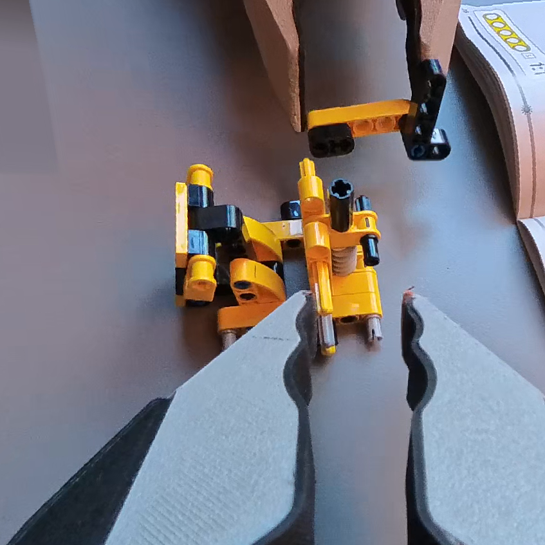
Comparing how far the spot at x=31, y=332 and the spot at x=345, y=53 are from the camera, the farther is the spot at x=345, y=53.
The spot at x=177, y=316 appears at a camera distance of 19 centimetres.
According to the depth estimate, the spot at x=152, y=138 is 23 centimetres from the camera.
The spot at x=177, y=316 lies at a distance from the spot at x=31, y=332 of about 5 centimetres.
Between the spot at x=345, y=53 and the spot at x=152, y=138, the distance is 9 centimetres.
